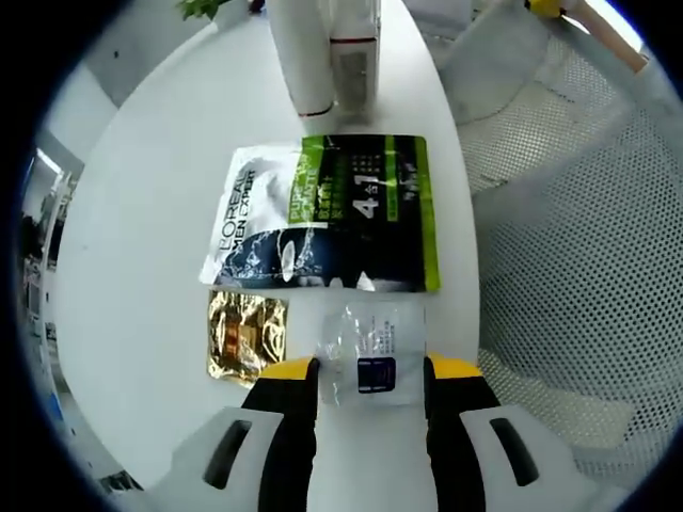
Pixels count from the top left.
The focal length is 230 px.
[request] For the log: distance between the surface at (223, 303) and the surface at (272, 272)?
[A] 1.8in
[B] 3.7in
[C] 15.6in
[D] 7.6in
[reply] A
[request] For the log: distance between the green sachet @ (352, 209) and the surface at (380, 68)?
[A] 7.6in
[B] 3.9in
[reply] A
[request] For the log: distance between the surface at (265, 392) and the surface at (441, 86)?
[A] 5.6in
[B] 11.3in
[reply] B
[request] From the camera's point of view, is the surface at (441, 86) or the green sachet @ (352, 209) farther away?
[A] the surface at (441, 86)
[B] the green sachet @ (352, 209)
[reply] A
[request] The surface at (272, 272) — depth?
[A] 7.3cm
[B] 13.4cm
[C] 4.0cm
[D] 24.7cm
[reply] B
